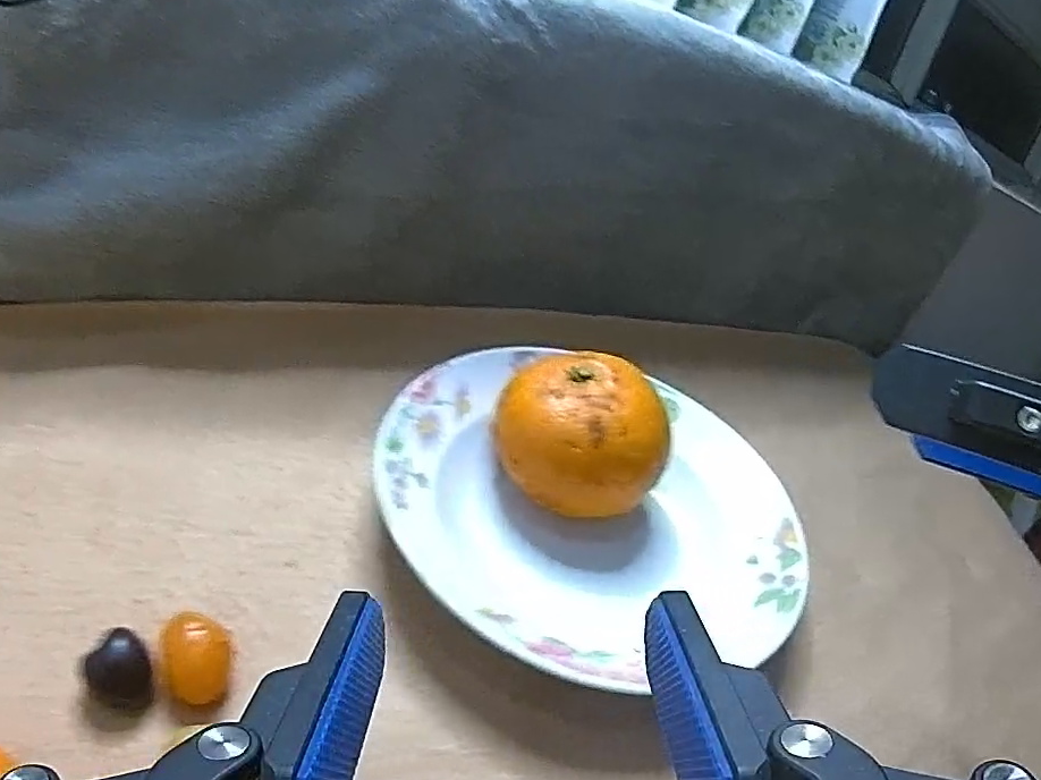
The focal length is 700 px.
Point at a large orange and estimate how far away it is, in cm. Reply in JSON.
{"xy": [582, 435], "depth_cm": 25.7}
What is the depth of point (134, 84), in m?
0.224
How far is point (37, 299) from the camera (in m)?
0.263
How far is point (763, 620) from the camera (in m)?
0.246
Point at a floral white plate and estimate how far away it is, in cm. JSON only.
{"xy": [557, 588], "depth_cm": 26.2}
